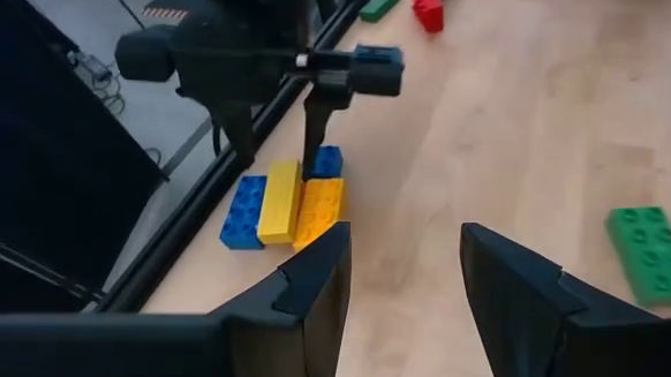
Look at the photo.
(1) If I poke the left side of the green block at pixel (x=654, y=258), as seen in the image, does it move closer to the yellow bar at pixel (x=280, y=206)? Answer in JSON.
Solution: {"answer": "no"}
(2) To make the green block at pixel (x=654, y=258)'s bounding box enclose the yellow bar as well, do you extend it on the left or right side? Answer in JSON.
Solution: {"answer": "left"}
